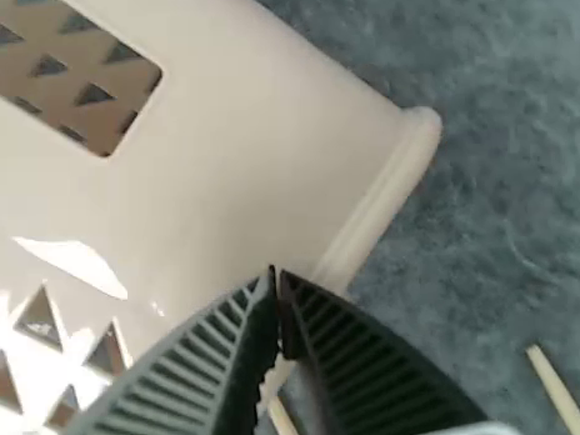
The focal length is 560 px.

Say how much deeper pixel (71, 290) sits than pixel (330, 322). 3.4 cm.
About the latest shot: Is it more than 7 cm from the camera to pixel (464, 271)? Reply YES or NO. YES
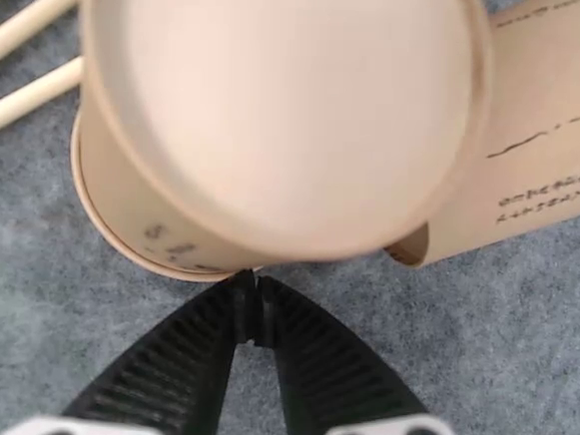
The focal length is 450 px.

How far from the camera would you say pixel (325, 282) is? Close to 14.8 cm.
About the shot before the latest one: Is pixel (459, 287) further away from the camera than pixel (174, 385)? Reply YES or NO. YES
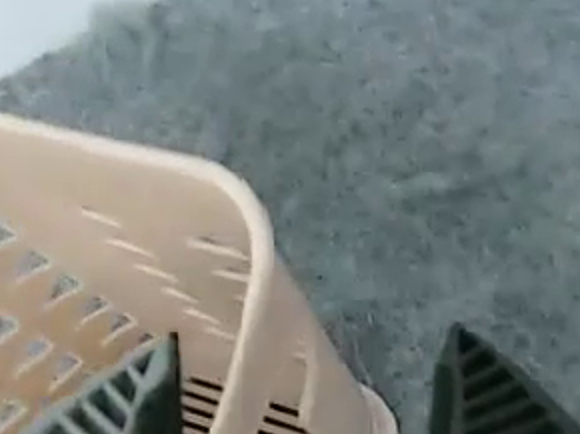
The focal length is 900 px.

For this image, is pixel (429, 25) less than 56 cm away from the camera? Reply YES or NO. YES
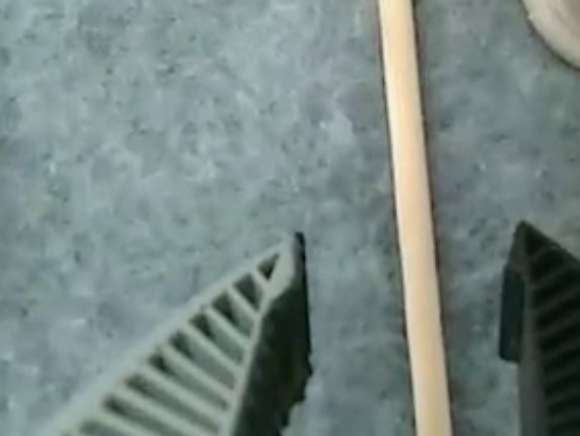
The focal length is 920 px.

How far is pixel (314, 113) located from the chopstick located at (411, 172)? That's roughly 2.0 cm.
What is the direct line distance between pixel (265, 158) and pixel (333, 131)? About 1.2 cm, straight-line.
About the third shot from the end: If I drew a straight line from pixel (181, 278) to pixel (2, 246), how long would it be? Roughly 4.7 cm.
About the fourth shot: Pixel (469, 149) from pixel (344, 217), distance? It comes to 2.5 cm.
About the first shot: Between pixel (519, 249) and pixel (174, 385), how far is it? About 10.8 cm apart.
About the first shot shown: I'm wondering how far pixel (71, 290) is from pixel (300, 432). Best guess: 7.9 cm.
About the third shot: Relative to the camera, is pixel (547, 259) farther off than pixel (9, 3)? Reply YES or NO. NO
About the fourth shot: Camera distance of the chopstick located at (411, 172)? 15.6 cm, roughly.
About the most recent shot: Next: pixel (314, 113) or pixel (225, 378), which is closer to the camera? Pixel (225, 378) sits closer.
